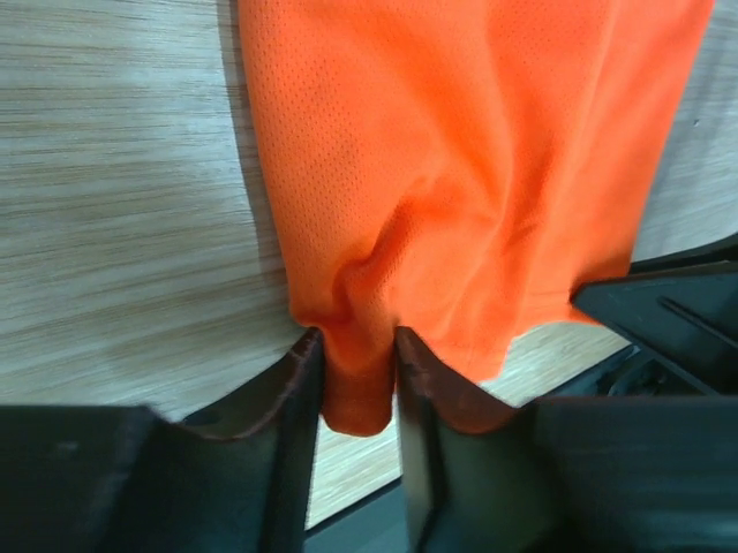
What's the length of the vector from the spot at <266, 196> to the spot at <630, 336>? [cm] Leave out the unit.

18.1

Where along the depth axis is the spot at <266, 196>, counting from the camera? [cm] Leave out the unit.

12.0

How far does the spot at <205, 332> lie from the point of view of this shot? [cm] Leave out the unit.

12.6

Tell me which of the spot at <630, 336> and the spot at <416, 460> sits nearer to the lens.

spot at <416, 460>

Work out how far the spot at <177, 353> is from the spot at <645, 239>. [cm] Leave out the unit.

27.2

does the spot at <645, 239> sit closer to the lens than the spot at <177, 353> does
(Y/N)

N

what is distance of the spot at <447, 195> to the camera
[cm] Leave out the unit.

14.8

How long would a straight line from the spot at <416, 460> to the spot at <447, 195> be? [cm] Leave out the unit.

9.1

